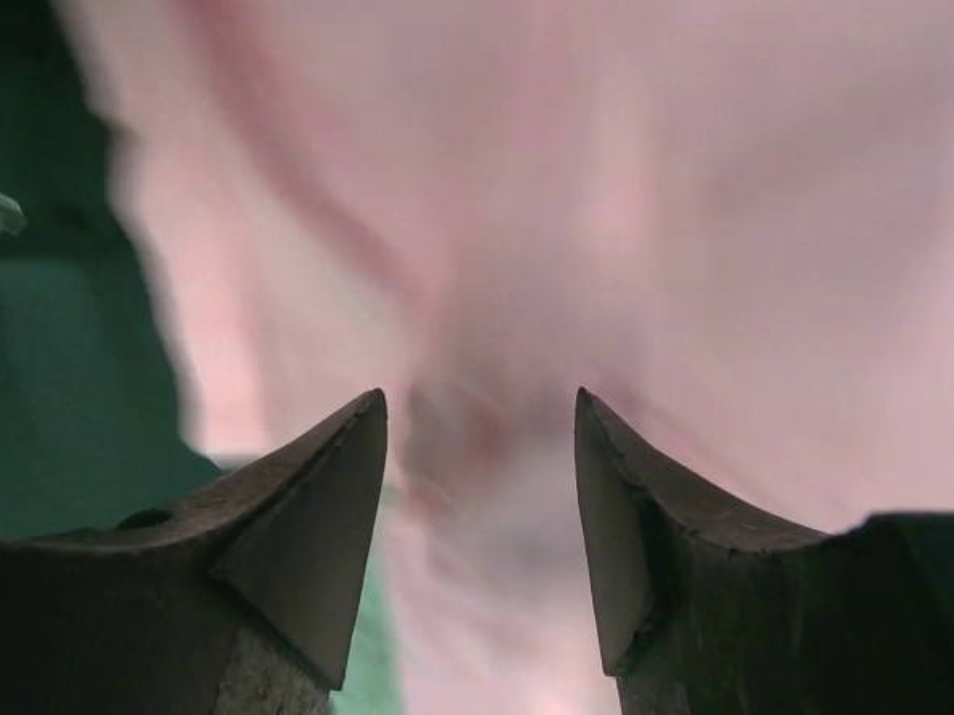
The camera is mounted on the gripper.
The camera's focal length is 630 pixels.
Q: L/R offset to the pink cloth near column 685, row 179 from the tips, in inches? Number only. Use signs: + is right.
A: 1.9
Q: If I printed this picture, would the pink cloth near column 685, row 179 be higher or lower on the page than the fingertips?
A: higher
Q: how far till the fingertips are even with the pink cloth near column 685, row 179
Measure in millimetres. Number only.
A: 40
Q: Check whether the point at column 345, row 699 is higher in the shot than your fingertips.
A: no
